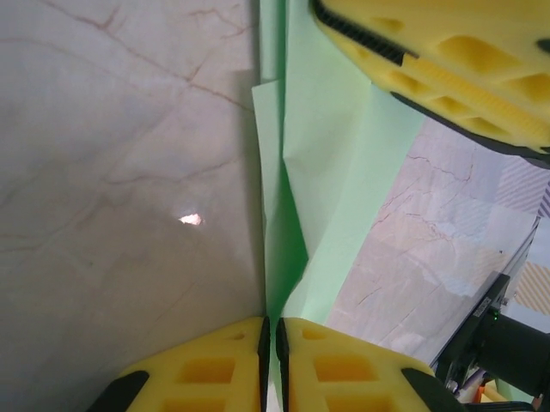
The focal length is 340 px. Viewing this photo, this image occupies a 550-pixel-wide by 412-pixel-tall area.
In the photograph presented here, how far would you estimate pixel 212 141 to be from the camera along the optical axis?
6.4 cm

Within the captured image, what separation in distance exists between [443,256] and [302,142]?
16.4cm

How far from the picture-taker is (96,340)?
60mm

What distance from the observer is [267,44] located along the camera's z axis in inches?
2.60

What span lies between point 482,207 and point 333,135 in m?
0.21

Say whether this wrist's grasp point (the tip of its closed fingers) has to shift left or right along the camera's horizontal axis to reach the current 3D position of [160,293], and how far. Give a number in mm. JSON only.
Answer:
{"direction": "left", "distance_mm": 22}

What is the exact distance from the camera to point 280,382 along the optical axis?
0.335 ft

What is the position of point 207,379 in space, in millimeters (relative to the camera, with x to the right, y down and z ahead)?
(-13, 36, 69)

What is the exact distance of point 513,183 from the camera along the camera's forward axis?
0.977ft

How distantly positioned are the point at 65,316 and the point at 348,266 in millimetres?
88

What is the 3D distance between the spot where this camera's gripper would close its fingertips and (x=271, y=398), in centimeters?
3.0

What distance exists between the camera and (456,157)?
0.17 m

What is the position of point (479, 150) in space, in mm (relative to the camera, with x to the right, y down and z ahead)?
(121, -33, 192)

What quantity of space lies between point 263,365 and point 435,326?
218 millimetres

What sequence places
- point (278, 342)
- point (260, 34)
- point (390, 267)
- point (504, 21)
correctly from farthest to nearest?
point (390, 267) → point (278, 342) → point (260, 34) → point (504, 21)

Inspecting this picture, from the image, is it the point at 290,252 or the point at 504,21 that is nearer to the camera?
the point at 504,21

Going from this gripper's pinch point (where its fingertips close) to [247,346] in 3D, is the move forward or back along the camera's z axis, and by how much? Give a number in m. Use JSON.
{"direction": "back", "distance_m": 0.021}

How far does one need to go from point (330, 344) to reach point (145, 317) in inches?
1.52

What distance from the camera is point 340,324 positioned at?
0.13 m

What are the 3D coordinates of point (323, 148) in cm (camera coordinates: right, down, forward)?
(1.4, -1.5, 8.7)

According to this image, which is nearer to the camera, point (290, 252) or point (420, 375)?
point (420, 375)

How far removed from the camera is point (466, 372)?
1.070 feet

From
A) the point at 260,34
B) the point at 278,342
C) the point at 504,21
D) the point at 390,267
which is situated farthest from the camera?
the point at 390,267

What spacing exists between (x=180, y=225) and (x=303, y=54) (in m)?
0.04

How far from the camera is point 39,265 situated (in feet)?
0.16

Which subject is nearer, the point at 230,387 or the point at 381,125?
the point at 230,387

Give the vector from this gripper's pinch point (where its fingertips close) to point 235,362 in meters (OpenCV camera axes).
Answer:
(-0.008, -0.004, -0.026)
